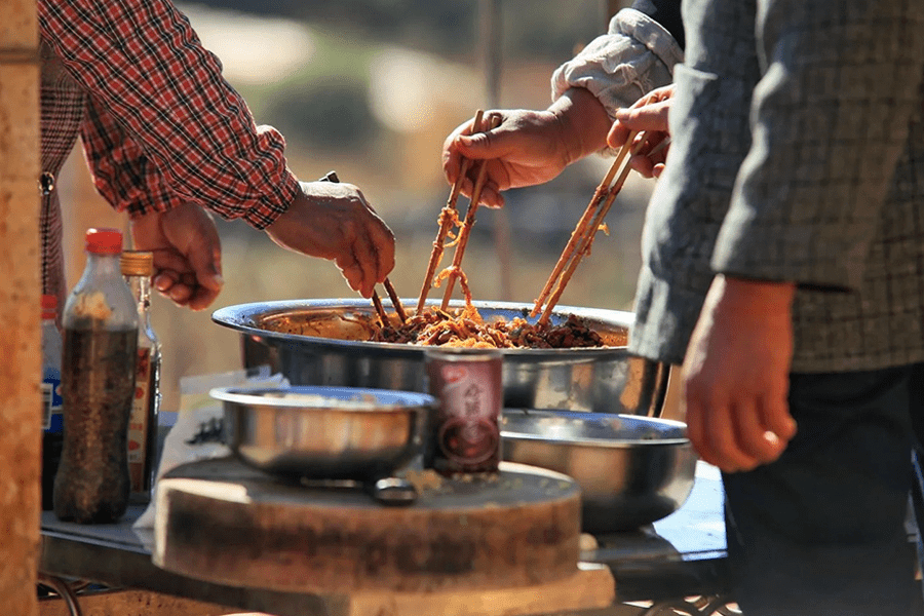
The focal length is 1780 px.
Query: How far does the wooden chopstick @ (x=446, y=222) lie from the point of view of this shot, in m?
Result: 2.00 meters
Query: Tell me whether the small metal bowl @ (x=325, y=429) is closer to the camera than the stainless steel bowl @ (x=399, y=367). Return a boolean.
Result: true
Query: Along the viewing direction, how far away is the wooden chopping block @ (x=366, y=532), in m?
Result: 1.34 meters
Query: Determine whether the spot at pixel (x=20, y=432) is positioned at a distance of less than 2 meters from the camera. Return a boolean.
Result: true
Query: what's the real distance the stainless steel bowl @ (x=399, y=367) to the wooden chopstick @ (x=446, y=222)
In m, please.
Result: 0.36 meters
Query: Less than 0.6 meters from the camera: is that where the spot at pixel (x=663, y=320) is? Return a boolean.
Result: false
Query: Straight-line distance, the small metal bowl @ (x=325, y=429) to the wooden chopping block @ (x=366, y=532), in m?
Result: 0.09 meters
